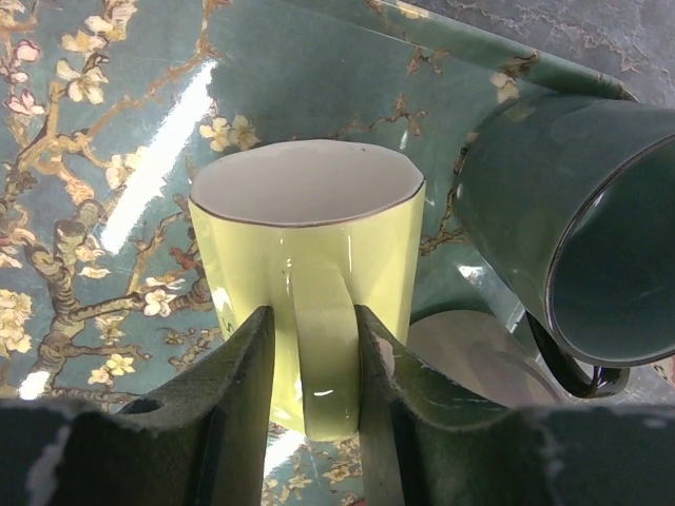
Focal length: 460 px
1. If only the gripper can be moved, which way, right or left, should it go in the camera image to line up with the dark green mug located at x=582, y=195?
Right
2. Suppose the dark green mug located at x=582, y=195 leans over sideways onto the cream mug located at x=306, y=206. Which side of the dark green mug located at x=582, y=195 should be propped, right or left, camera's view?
Left
